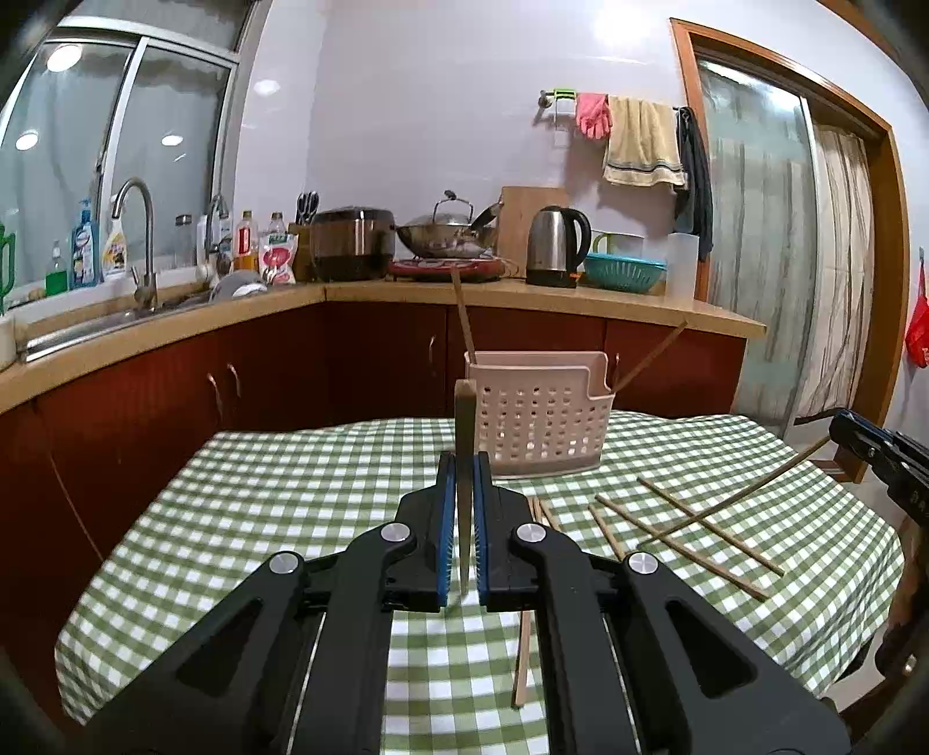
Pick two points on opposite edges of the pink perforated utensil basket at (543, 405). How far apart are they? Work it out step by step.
Real size ≈ 15.6 cm
Opposite edges: (539, 352), (539, 475)
Size in pixels = 475 - 352 = 123 px
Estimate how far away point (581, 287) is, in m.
1.063
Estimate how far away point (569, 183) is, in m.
1.153
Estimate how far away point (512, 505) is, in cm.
9.1
